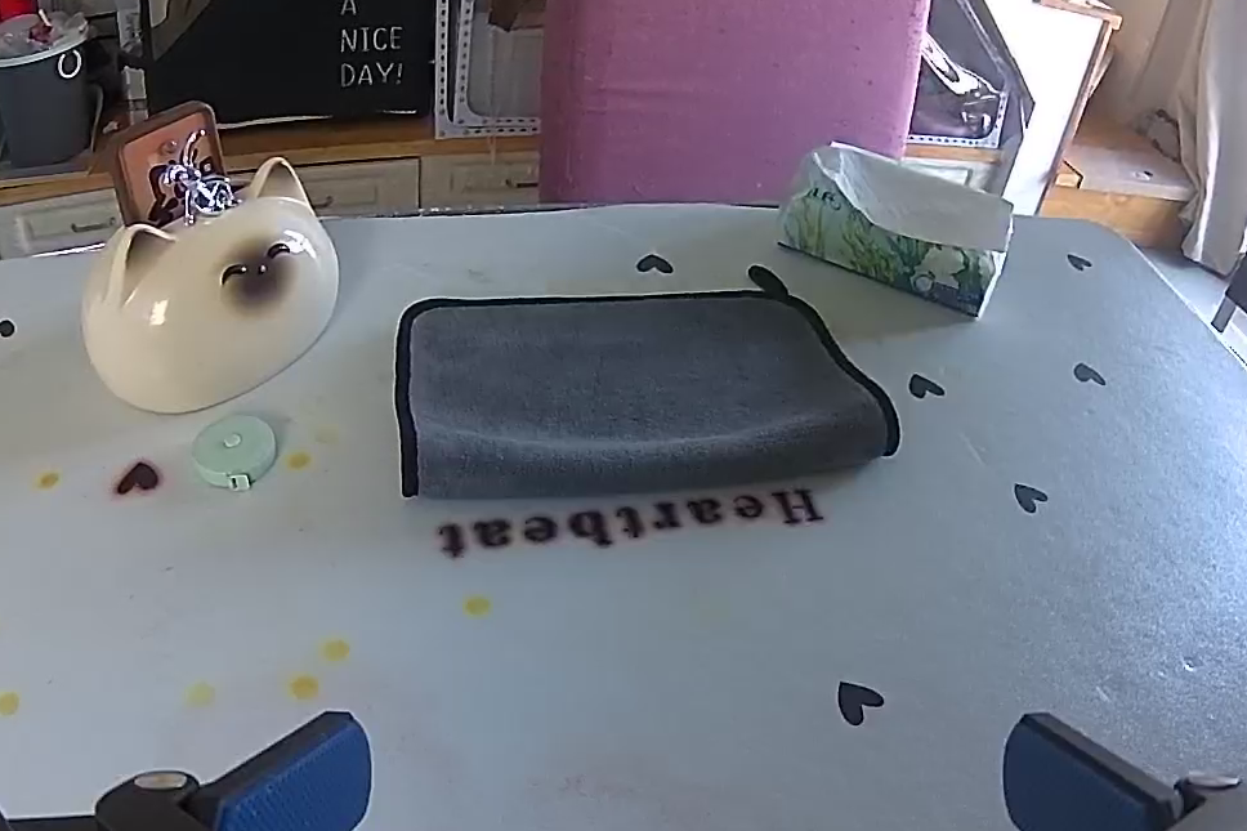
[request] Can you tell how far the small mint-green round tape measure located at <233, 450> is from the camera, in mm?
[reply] around 506 millimeters
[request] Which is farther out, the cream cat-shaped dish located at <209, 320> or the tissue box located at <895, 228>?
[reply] the tissue box
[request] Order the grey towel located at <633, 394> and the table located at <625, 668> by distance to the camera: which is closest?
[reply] the table
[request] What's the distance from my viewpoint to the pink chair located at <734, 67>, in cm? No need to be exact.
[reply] around 166 centimeters
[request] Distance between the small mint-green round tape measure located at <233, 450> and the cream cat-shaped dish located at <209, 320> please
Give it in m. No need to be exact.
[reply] around 0.08 meters
